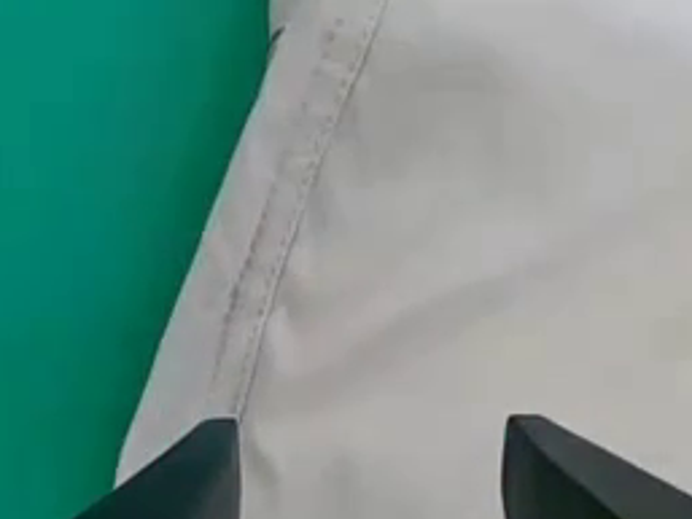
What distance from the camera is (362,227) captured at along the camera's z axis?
0.669 feet

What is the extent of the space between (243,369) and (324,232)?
3.6 centimetres

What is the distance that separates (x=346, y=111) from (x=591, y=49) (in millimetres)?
64

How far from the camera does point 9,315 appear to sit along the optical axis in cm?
18.4

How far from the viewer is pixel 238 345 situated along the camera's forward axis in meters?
0.190

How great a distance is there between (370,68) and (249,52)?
29mm

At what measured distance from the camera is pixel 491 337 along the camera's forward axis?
8.36 inches

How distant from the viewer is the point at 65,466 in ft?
0.603

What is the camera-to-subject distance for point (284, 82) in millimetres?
198

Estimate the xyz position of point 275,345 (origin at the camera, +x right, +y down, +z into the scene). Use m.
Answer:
(-0.016, 0.019, 0.195)

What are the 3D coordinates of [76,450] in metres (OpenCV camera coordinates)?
(-0.059, 0.042, 0.185)

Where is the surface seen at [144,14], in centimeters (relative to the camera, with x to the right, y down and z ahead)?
(-4.6, -5.5, 20.1)

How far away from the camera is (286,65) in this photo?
199 millimetres

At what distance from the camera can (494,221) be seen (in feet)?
0.701

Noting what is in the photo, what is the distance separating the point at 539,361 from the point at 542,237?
0.099 feet

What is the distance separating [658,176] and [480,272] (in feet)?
0.178

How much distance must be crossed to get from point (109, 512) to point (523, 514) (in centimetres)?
4.8

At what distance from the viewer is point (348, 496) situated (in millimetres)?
197
